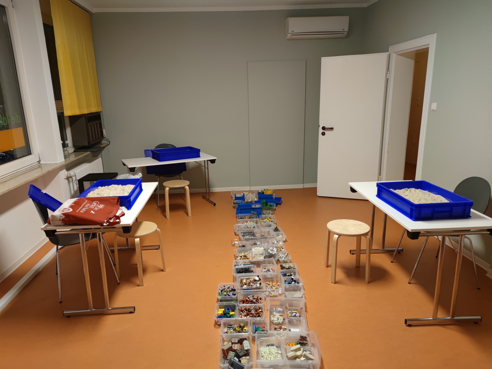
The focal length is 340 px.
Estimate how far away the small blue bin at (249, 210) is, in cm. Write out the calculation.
Edge pixels: (236, 209), (261, 209)
Actual span: about 35.0 cm
Span in pixels = 261 - 236 = 25 px
Depth = focal length * actual span / span in pixels = 340 * 35.0 / 25 = 476.0 cm
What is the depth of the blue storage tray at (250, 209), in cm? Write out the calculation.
Edge pixels: (236, 208), (262, 210)
Actual span: about 34.4 cm
Span in pixels = sqrt((262 - 236)^2 + (210 - 208)^2) = 26 px
Depth = focal length * actual span / span in pixels = 340 * 34.4 / 26 = 449.8 cm
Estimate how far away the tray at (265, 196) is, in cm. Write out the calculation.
Edge pixels: (258, 196), (274, 198)
Actual span: about 24.0 cm
Span in pixels = sqrt((274 - 258)^2 + (198 - 196)^2) = 16 px
Depth = focal length * actual span / span in pixels = 340 * 24.0 / 16 = 510.0 cm
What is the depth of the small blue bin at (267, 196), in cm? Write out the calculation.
Edge pixels: (258, 196), (274, 198)
Actual span: about 24.3 cm
Span in pixels = sqrt((274 - 258)^2 + (198 - 196)^2) = 16 px
Depth = focal length * actual span / span in pixels = 340 * 24.3 / 16 = 516.4 cm
